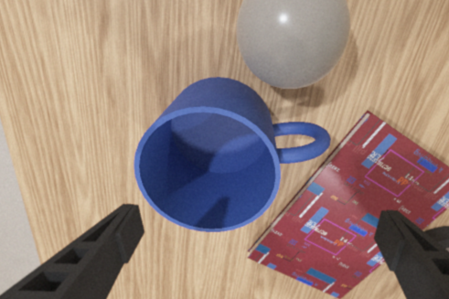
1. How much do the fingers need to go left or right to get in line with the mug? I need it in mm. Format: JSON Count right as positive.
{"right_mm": -36}
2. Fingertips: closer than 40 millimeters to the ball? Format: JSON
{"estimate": false}
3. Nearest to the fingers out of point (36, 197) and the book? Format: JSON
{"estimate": "book"}
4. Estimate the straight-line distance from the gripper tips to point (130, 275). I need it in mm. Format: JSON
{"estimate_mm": 258}
